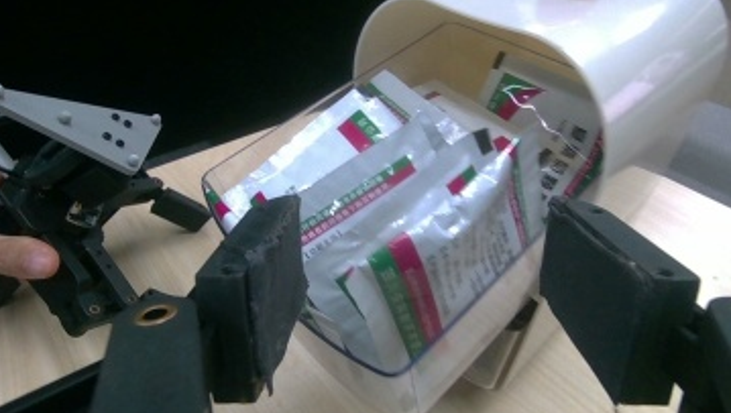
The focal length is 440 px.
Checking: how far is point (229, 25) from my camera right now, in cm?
About 74.8 cm from the camera.

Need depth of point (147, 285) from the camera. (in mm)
Roughly 320 mm from the viewpoint.

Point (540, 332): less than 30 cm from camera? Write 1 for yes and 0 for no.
1

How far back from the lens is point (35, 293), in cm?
Roughly 30.9 cm from the viewpoint.

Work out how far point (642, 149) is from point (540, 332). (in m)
0.115 m

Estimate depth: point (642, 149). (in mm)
That's 169 mm.

